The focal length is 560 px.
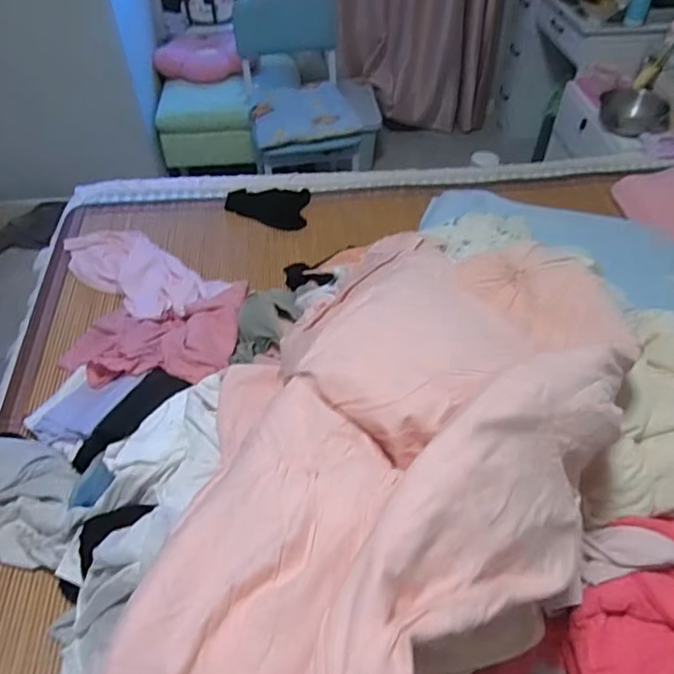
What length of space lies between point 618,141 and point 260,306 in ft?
4.82

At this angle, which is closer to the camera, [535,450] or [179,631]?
[179,631]

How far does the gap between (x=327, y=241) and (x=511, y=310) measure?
25.39 inches

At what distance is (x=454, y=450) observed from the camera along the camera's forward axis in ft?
2.03

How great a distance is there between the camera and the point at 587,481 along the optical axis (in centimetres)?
96.3

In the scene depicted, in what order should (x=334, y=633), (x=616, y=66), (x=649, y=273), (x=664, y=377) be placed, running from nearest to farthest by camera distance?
(x=334, y=633)
(x=664, y=377)
(x=649, y=273)
(x=616, y=66)

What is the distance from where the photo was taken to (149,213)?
1613 mm

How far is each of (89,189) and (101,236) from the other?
0.846ft

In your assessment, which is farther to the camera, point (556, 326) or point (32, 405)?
point (32, 405)

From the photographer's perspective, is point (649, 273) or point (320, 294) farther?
point (649, 273)

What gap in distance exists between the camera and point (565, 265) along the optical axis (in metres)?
1.03

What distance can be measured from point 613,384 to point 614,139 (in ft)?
4.75

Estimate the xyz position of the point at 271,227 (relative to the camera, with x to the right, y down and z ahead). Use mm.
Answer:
(-187, -314, 1626)

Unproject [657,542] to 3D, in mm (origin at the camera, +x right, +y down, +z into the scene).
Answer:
(491, 315, 859)

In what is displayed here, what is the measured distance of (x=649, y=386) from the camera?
1.00m

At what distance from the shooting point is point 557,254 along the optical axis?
1.07m

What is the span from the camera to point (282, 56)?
8.450ft

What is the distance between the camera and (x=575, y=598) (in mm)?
864

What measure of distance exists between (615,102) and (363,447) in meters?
1.76

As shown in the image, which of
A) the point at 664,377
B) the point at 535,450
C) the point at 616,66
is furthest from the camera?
the point at 616,66

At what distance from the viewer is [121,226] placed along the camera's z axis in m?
1.58

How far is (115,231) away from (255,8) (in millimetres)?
1281

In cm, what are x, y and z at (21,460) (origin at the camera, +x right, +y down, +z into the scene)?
(-59.5, 23.2, 106.0)
